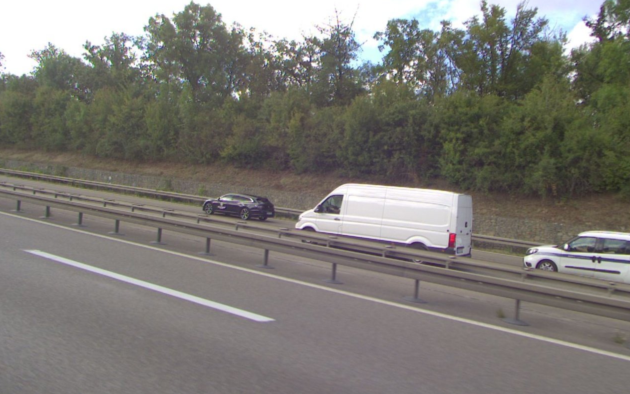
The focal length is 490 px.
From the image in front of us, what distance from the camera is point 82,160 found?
50084 millimetres

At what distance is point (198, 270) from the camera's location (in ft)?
32.9

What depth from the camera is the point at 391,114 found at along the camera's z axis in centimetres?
3230

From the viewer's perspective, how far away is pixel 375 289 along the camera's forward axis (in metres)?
10.6

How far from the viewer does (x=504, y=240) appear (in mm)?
24751

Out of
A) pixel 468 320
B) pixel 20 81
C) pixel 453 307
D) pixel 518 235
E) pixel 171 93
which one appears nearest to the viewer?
pixel 468 320

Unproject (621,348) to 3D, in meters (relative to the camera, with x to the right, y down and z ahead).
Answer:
(4.88, 2.32, 7.55)

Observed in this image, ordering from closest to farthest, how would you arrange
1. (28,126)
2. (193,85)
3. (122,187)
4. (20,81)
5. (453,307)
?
(453,307), (122,187), (193,85), (28,126), (20,81)

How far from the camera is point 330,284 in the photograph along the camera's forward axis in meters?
10.5

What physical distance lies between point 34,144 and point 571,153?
2145 inches

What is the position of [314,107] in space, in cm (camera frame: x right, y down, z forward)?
(-1, -650, 3766)

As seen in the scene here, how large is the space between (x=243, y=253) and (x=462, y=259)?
20.4 ft

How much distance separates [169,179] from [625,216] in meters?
32.2

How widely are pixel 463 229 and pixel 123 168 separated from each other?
123 ft

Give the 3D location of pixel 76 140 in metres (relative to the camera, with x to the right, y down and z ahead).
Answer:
(-24.69, -5.67, 52.54)

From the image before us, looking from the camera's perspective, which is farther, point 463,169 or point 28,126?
point 28,126

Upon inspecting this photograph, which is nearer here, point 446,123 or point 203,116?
point 446,123

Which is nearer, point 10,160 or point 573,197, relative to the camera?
point 573,197

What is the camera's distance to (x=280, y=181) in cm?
3615

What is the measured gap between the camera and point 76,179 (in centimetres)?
4624

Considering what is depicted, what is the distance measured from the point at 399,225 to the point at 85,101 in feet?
174

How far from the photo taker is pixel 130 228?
1791 cm

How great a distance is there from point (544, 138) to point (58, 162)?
1786 inches
